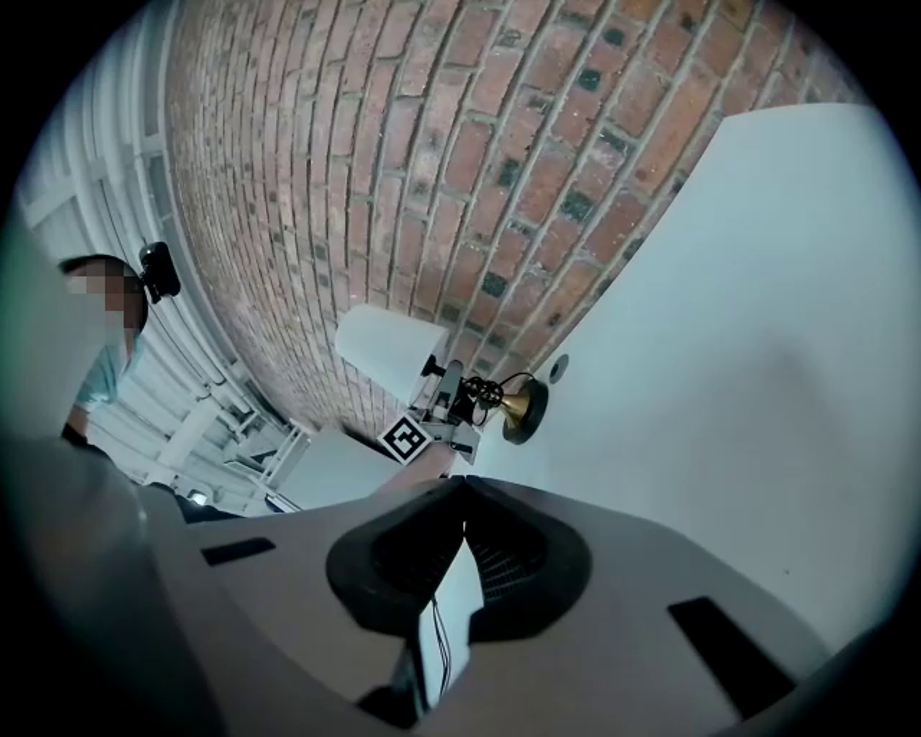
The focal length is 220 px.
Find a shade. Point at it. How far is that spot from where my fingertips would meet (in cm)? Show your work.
Where the fingertips would meet: at (449, 470), depth: about 10.7 cm
Shade: at (389, 346), depth: about 33.5 cm
Forward = object depth - fingertip depth = 33.5 - 10.7 = 22.8 cm
Right of the fingertips: about -11.1 cm
Down from the fingertips: about -8.9 cm
Distance = sqrt(forward^2 + right^2 + down^2) = sqrt(22.8^2 + (-11.1)^2 + (-8.9)^2) = 26.9 cm
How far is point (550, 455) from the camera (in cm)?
29.2
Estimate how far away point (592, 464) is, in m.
0.207
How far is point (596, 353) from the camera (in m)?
0.286
